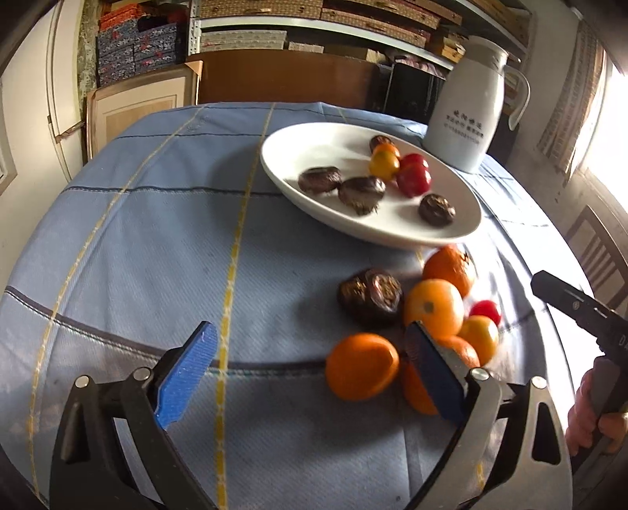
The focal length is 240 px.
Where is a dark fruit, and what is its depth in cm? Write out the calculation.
Location: (371, 296)
Endpoints: (358, 272), (386, 325)
Span in the image = √((386 - 358)² + (325 - 272)²) = 60 px
Actual span ≈ 3.9 cm
Distance = focal length · actual span / span in the image = 240 · 3.9 / 60 = 15.6 cm
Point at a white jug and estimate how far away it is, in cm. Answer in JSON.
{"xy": [467, 110], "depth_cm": 31.4}
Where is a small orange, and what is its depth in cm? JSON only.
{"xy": [450, 264], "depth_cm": 15.3}
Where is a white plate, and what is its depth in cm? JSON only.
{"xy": [293, 149], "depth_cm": 27.1}
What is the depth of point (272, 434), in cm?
10.0
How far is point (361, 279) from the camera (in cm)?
15.1
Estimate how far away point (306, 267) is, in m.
0.178
